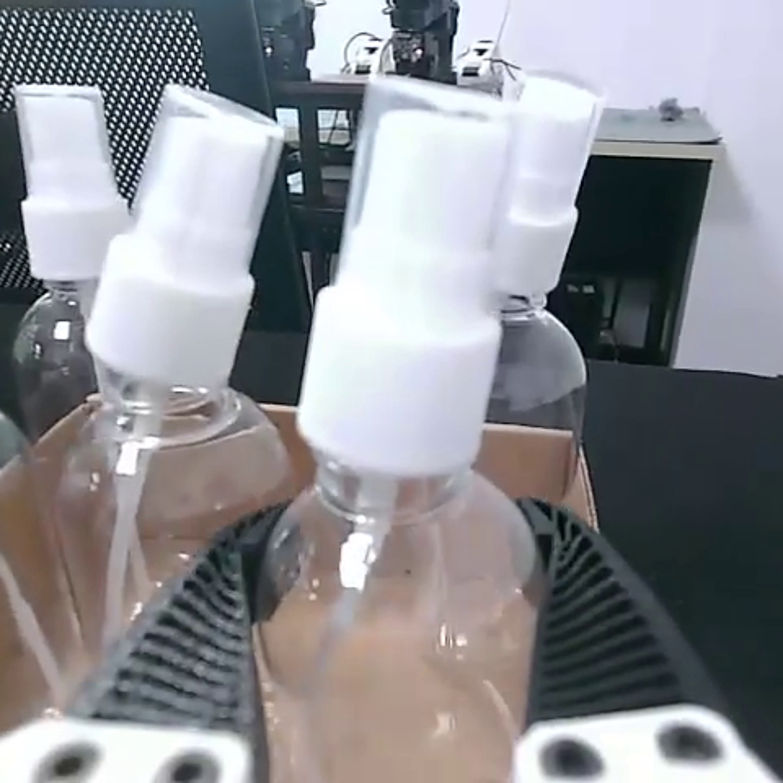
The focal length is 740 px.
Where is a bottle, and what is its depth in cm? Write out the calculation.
Position in the image: (75, 211)
Edges: (70, 87), (70, 410)
Size in the image = 410 − 87 = 323 px
Physical size ≈ 7.6 cm
Distance from the camera = focal length × physical size ÷ size in the image = 740 × 7.6 ÷ 323 = 17.4 cm
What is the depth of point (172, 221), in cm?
11.1
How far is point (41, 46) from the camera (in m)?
0.39
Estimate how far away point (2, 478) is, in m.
0.15
